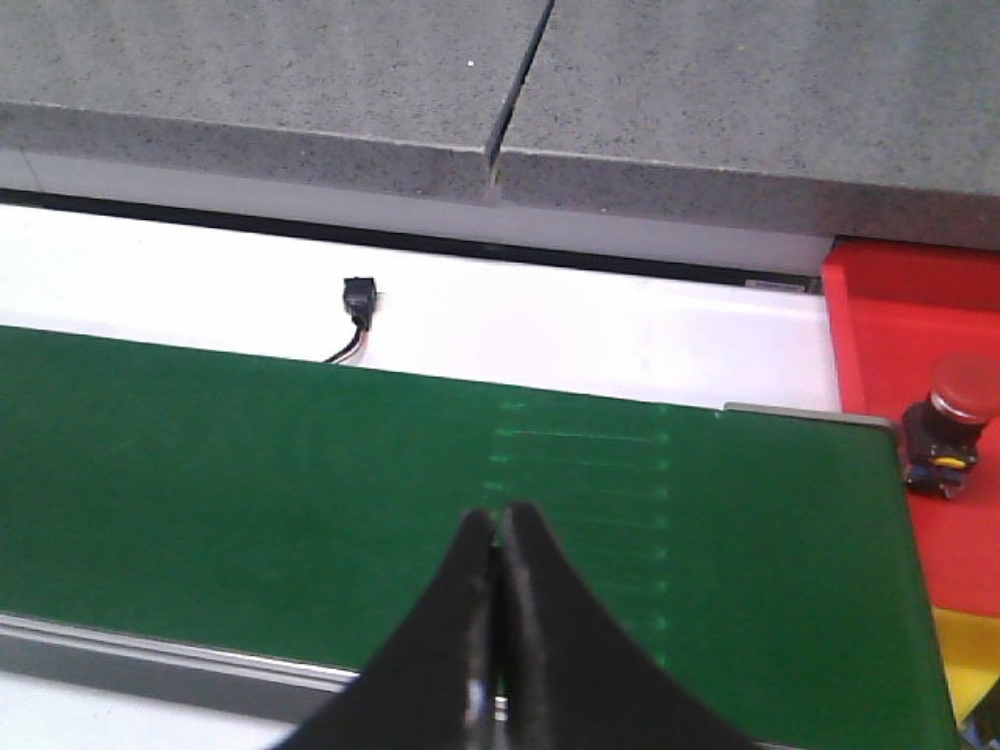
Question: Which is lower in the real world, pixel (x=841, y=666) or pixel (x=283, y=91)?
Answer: pixel (x=841, y=666)

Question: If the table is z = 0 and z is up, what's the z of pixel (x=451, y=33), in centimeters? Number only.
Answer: 9.5

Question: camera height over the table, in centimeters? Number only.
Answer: 35.6

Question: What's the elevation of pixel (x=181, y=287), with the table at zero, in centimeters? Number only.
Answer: 0.0

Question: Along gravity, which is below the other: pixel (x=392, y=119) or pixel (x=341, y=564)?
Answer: pixel (x=341, y=564)

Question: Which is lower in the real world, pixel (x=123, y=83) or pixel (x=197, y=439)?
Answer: pixel (x=197, y=439)

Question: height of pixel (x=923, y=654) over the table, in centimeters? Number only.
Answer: 6.7

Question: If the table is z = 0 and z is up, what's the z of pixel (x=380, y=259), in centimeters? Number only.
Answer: 0.0

